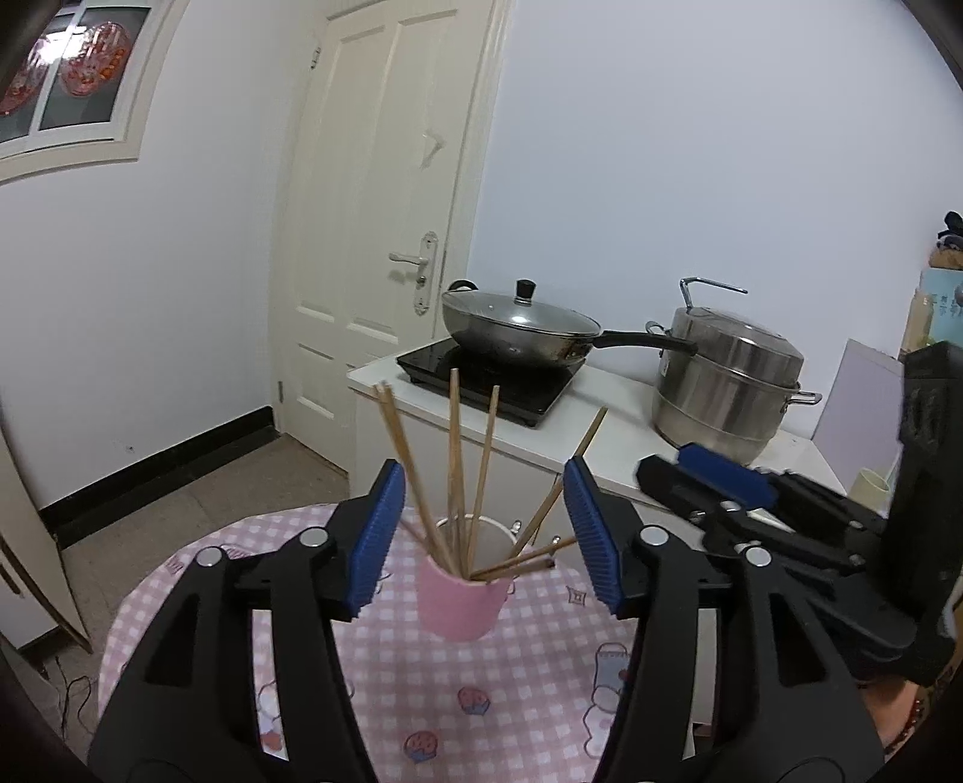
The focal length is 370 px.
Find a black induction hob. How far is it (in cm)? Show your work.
Position in the image: (529, 393)
Edge pixels: (400, 365), (560, 396)
Span in the image = √((560 − 400)² + (396 − 365)²) = 163 px
Real span ≈ 27.8 cm
Distance = focal length × real span / span in the image = 370 × 27.8 / 163 = 63.1 cm
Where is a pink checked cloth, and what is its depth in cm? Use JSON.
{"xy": [496, 686], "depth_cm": 24.1}
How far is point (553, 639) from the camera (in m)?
0.296
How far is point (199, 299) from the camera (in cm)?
114.3
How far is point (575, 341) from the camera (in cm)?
61.0
